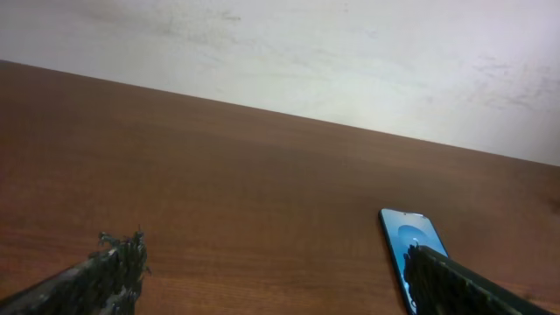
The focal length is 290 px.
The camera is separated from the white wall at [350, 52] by 57 cm.
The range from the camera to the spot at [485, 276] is 35 cm.
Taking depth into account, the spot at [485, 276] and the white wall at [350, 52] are 43 cm apart.
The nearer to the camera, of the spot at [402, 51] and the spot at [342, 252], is the spot at [342, 252].
